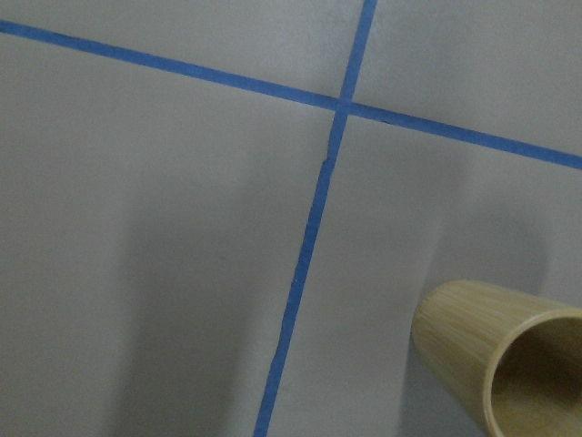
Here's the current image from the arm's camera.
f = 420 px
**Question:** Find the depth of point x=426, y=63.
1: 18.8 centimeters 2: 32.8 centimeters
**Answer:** 2

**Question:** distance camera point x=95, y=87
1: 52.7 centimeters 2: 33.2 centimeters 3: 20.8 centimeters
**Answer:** 2

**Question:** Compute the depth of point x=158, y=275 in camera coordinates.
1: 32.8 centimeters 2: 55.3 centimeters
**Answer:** 1

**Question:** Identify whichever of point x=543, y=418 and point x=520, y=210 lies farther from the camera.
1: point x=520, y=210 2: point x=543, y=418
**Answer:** 1

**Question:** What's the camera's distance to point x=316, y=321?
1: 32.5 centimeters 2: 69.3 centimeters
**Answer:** 1

